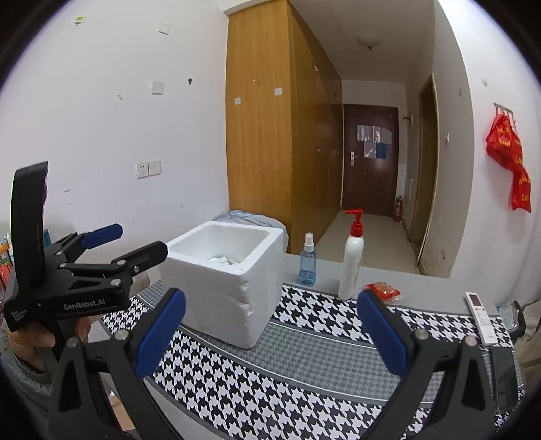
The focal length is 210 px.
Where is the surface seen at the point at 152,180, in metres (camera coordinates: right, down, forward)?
(-0.716, -0.300, 1.086)

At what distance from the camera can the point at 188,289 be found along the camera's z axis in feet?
0.98

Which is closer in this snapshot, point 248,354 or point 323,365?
point 323,365

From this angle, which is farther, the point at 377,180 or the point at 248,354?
the point at 377,180

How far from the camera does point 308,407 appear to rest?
8.05 inches

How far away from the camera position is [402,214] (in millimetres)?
3071

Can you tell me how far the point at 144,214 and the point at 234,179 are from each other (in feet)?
2.73

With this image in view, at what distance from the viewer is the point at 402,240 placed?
97.09 inches

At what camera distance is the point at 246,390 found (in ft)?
0.77

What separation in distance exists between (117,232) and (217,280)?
0.15 m

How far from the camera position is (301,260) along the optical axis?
1.558 ft

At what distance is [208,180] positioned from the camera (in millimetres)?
1517

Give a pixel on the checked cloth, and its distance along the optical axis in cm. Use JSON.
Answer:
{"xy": [304, 366], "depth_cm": 27.5}

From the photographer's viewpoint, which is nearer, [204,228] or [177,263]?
[177,263]

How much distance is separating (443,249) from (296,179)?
4.342 feet

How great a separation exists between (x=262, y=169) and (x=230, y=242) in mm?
1215

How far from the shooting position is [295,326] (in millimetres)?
362

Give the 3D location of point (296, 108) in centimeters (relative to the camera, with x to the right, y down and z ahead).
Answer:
(19.5, -91.4, 135.6)
